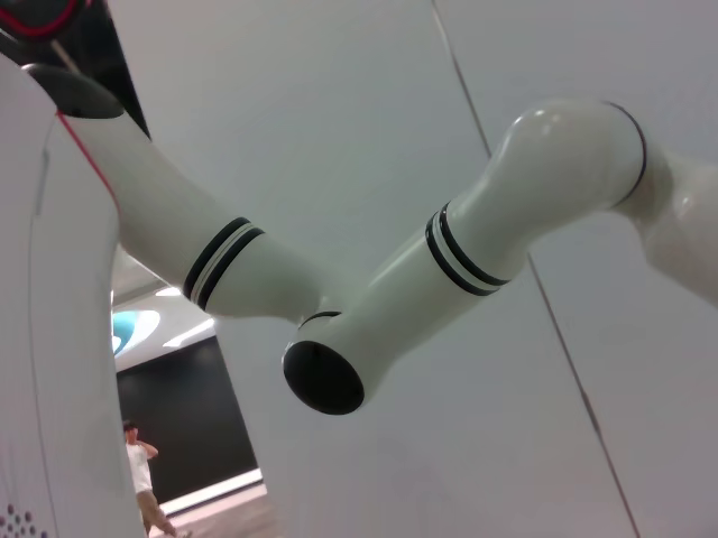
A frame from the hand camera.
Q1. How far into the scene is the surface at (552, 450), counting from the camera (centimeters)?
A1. Roughly 81.0 centimeters from the viewpoint.

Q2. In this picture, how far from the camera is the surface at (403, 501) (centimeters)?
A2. I'd estimate 84.2 centimeters.

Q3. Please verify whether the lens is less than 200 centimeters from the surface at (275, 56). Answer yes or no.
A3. yes

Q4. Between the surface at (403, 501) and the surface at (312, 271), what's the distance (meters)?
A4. About 0.420 meters, straight-line.

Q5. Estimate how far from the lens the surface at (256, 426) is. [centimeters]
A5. 89.1 centimeters.

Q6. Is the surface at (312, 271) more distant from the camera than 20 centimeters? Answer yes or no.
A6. yes

